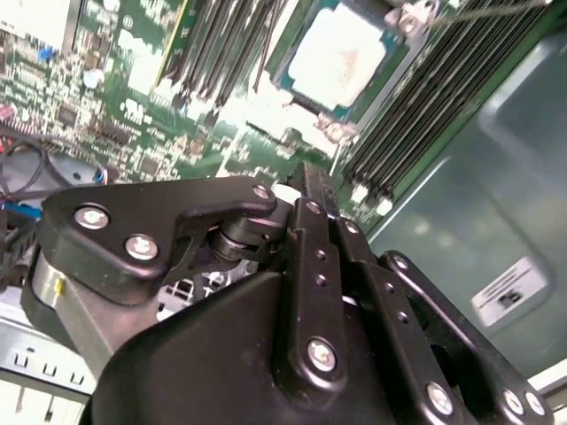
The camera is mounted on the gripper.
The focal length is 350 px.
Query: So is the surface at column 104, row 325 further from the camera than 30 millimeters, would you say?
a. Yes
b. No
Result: a
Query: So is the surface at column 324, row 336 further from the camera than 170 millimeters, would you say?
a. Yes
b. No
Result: b
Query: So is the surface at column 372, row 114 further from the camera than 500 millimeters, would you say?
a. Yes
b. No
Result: b
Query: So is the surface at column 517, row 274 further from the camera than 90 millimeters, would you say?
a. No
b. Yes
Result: b
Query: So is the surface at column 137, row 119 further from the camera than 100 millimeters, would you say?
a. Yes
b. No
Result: a
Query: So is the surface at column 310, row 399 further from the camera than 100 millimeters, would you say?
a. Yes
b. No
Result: b
